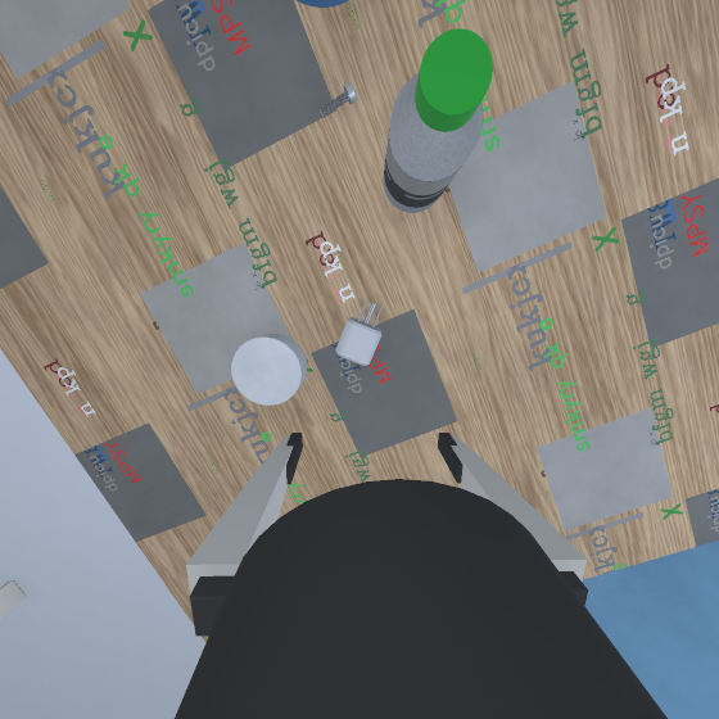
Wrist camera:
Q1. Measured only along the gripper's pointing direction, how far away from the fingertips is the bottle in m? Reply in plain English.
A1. 0.005 m forward.

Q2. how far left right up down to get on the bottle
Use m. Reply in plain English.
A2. That's 0.029 m right and 0.153 m up.

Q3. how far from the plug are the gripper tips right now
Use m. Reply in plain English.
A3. Something like 0.088 m.

